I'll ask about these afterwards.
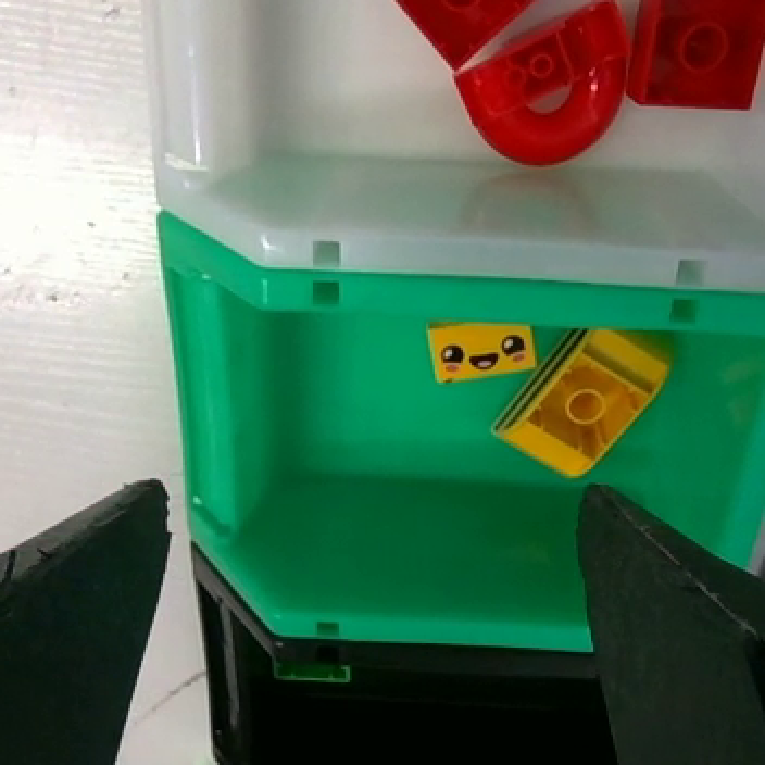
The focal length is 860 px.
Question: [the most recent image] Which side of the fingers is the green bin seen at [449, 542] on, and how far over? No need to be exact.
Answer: My estimate is 2 centimeters right.

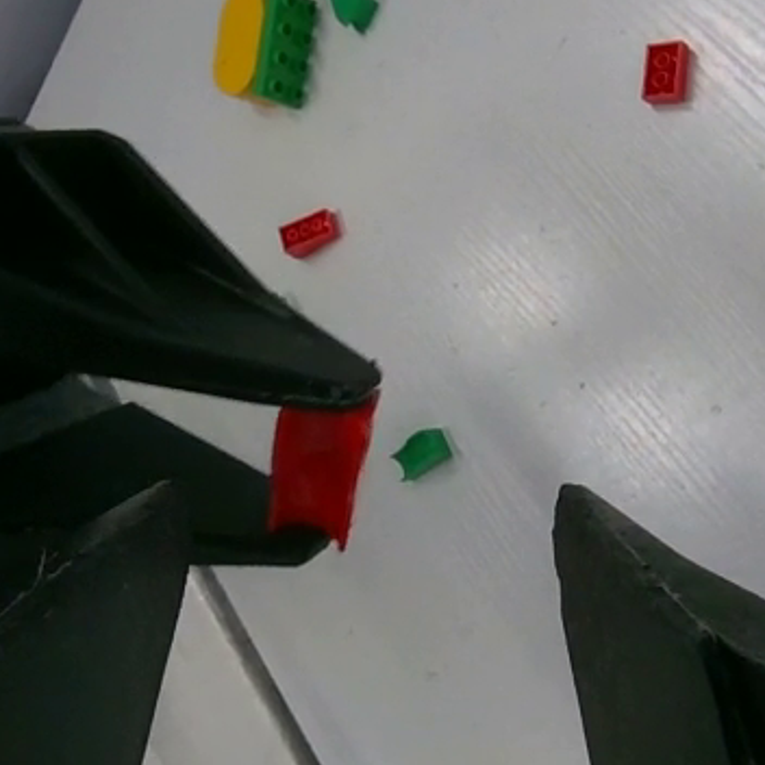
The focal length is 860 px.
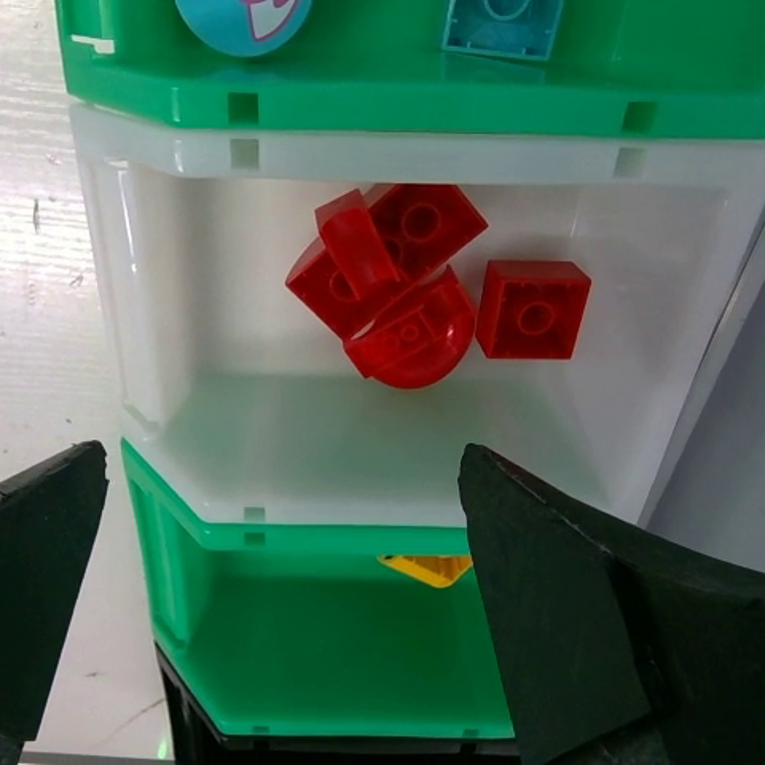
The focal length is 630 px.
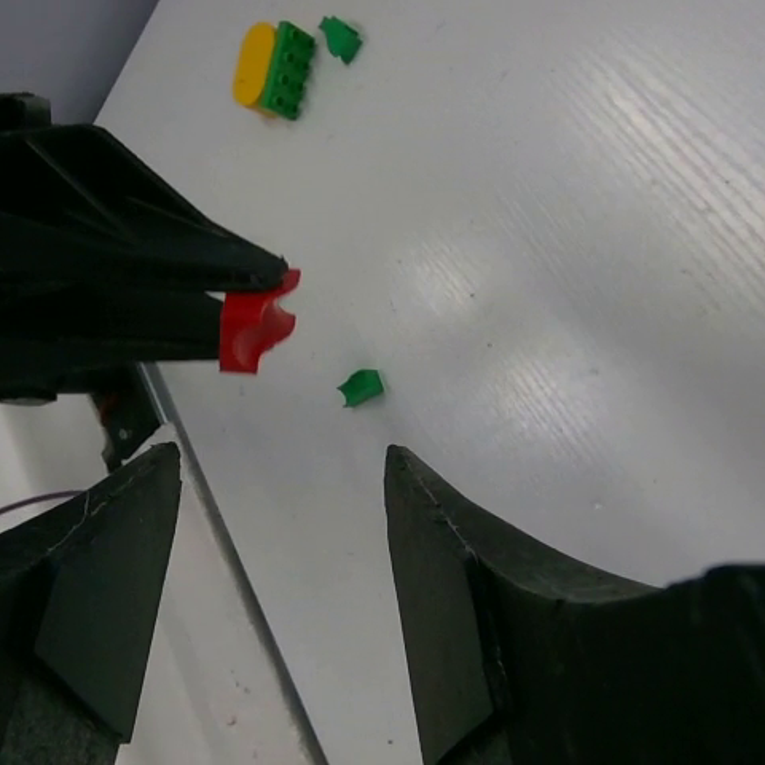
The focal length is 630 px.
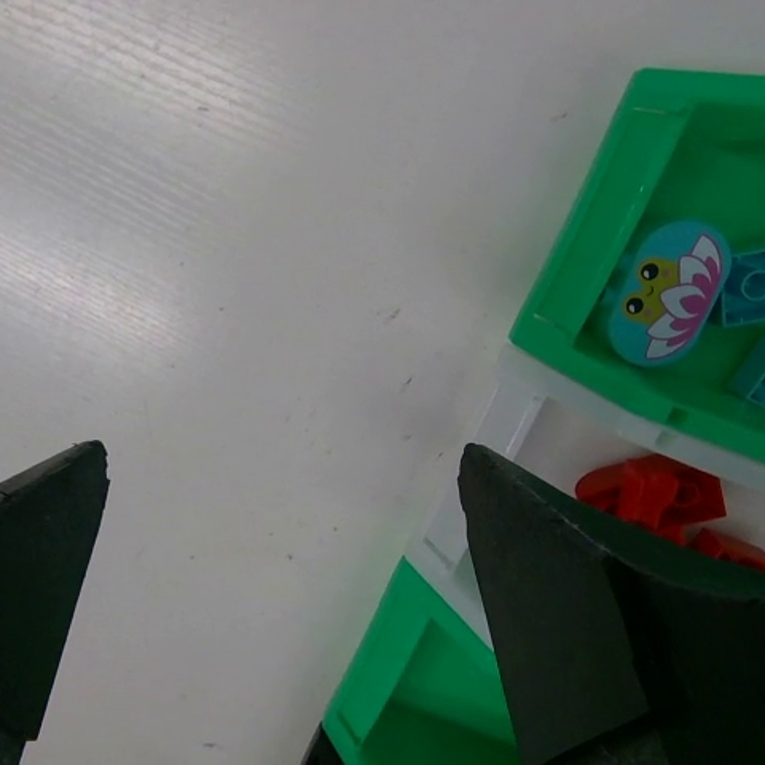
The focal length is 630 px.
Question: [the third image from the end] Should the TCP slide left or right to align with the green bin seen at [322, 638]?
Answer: From what I can see, right.

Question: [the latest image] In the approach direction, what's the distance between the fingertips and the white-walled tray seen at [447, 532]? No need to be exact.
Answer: 5 centimeters in the pointing direction.

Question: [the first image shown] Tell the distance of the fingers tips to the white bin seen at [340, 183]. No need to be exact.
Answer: 12 centimeters, roughly.

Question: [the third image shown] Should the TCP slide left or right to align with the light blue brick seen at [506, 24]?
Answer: right

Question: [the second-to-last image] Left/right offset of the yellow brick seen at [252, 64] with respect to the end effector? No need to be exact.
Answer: About 4 centimeters left, I think.

